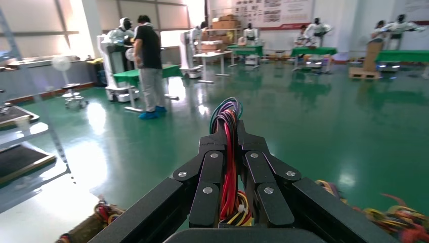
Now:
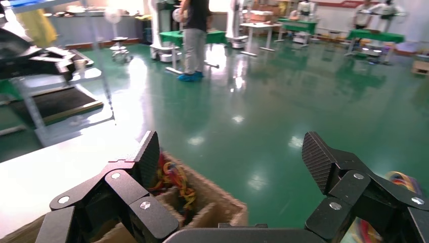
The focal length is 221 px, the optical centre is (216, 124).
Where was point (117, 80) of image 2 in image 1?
[73, 128]
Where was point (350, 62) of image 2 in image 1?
[299, 75]
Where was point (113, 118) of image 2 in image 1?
[69, 171]
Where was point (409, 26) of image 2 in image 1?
[337, 39]
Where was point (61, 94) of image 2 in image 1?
[4, 156]
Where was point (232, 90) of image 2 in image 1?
[196, 119]
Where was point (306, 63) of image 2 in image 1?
[261, 82]
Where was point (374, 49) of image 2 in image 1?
[315, 62]
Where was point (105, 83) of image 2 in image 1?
[55, 136]
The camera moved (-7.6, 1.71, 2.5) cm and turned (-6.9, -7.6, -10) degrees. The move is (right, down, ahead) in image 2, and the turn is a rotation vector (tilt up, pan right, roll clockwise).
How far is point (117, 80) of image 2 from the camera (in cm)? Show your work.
In image 1: (73, 128)
Lens distortion: small
Corrected for the turn = (73, 128) rotated by (6.9, 7.6, 10) degrees = (114, 81)
Shift in x = 114 - 117 = -3 px, too small to triangulate
Estimated depth ≈ 377.2 cm
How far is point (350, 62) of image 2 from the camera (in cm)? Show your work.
In image 1: (299, 75)
Lens distortion: small
Corrected for the turn = (299, 75) rotated by (6.9, 7.6, 10) degrees = (348, 62)
Shift in x = 348 - 350 = -2 px, too small to triangulate
Estimated depth ≈ 568.1 cm
